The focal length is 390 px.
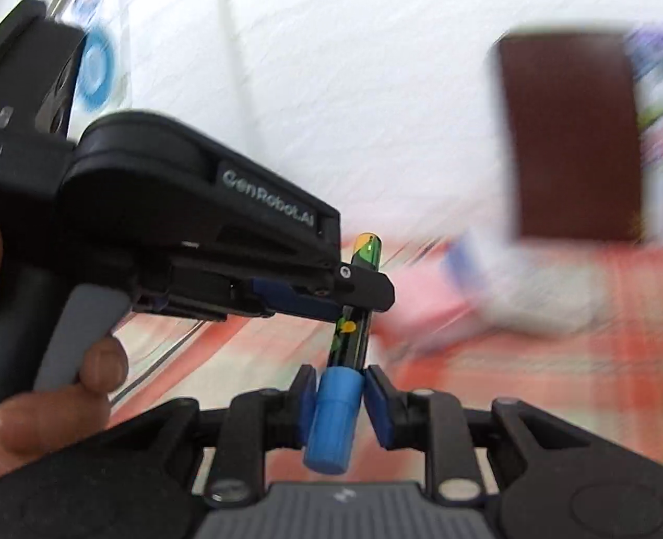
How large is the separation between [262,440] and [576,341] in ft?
0.803

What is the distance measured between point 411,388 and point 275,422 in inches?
6.63

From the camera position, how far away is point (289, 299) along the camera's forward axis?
0.180 metres

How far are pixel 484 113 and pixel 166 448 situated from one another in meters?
0.451

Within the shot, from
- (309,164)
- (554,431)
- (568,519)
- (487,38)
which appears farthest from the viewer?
(309,164)

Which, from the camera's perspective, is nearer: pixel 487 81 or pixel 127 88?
pixel 487 81

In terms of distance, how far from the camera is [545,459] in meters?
0.058

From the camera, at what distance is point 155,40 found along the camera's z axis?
0.585 m

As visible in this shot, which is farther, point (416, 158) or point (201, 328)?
point (416, 158)

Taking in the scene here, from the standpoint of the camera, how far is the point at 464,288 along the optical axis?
277mm

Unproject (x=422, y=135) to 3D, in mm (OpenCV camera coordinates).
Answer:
(111, -167, 451)

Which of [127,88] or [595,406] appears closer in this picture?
[595,406]

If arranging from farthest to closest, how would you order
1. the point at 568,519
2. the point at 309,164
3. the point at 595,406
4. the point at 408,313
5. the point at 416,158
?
the point at 309,164 → the point at 416,158 → the point at 408,313 → the point at 595,406 → the point at 568,519

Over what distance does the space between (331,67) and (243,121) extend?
0.178m

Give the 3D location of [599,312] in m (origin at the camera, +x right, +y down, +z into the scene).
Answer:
(0.211, 0.032, 0.252)

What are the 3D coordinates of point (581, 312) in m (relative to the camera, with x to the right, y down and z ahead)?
(0.197, 0.032, 0.260)

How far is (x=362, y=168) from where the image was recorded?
512 mm

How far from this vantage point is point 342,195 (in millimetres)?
546

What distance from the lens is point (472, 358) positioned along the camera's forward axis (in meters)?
0.249

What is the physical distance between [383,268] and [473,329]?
14.9cm

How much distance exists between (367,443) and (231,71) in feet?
1.841

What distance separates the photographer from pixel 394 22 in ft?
1.313

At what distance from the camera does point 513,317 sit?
0.836 ft
